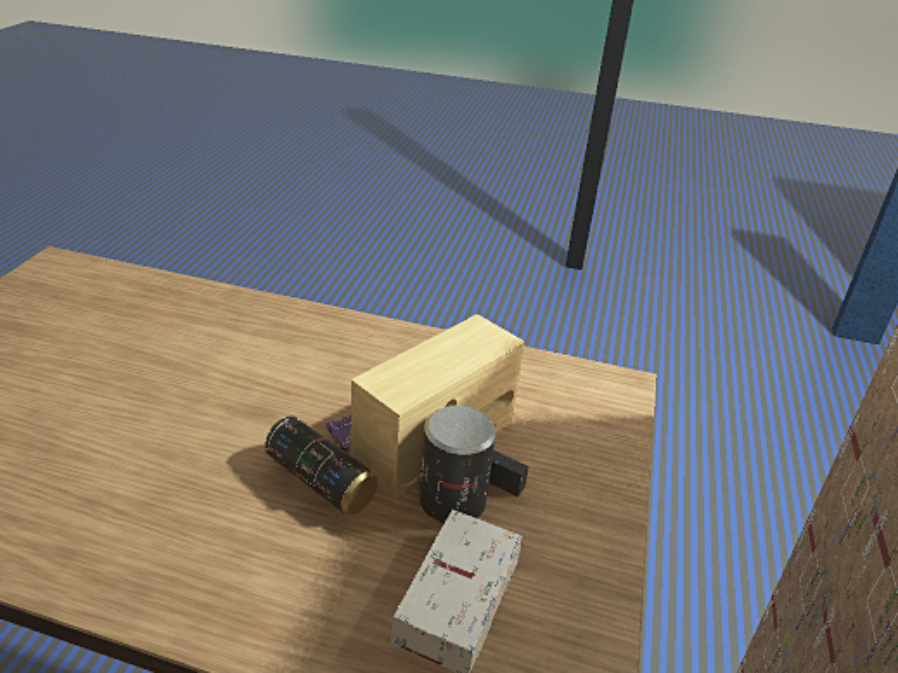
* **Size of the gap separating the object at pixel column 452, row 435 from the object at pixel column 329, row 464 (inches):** 2 in
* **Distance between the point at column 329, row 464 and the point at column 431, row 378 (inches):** 6 in
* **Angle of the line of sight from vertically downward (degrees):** 55 deg
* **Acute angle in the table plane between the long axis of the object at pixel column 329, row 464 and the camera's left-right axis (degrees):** 39 deg
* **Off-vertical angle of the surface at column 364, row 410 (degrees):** 0 deg
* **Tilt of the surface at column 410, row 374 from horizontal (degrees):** 0 deg
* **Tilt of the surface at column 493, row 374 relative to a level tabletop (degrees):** 90 deg
